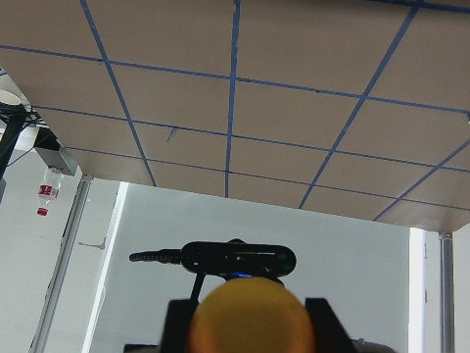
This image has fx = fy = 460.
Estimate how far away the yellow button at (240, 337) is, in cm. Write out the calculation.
Real size ≈ 3.7 cm
Endpoints: (189, 337), (314, 337)
Apparent size = 314 - 189 = 125 px
Distance from the camera = focal length · real size / apparent size = 460 · 3.7 / 125 = 13.6 cm
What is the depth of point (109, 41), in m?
0.80
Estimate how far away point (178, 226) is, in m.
2.01
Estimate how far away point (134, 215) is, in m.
2.06
